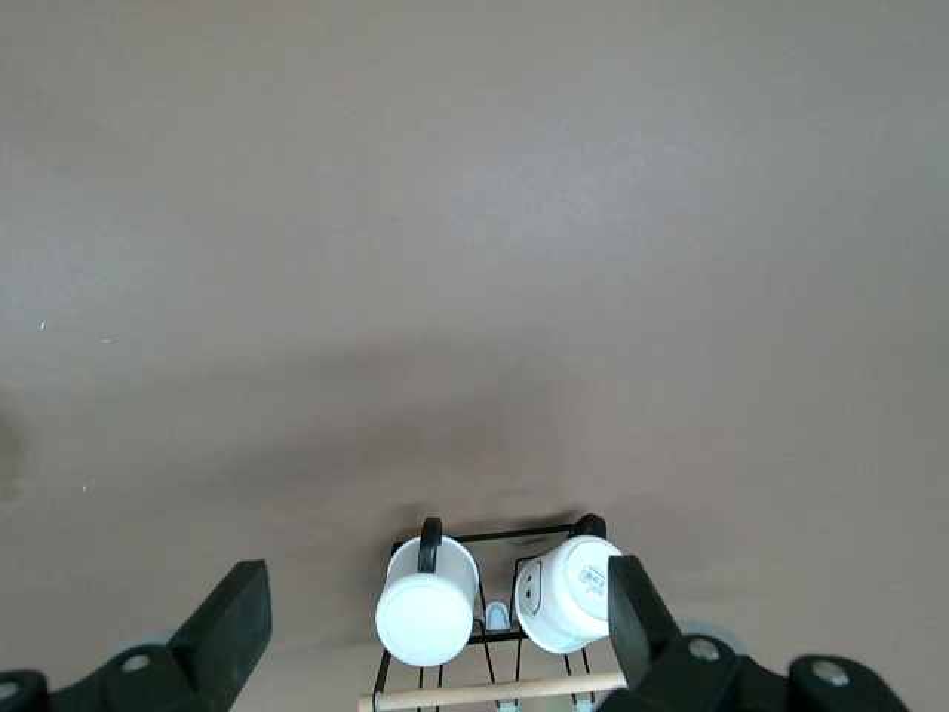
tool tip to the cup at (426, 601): 14.3 inches
